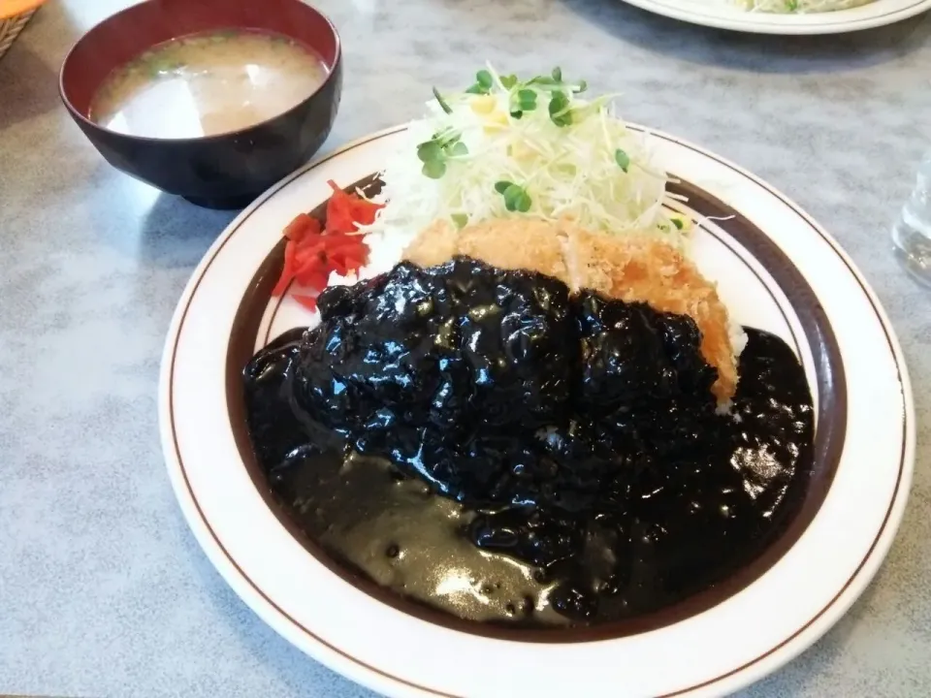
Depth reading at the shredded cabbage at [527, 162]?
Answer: Roughly 0.468 meters
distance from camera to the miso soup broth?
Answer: Roughly 0.504 meters
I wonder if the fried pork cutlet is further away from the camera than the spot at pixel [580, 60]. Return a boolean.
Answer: False
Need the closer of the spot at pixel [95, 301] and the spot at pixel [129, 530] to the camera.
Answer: The spot at pixel [129, 530]
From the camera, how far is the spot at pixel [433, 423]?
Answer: Roughly 0.397 meters
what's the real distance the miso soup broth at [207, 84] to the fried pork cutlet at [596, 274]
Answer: Roughly 0.206 meters
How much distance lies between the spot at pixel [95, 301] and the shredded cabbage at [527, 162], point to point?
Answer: Roughly 0.187 meters
